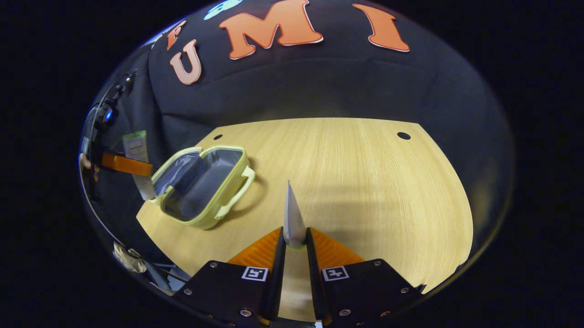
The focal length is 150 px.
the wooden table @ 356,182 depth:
33 cm
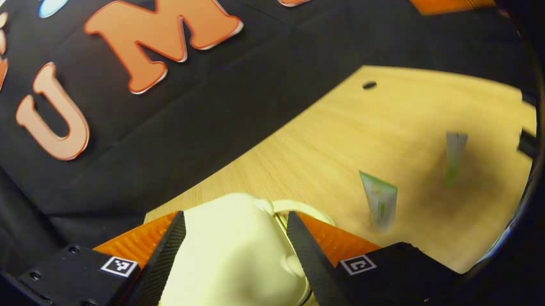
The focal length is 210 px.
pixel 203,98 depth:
55 cm
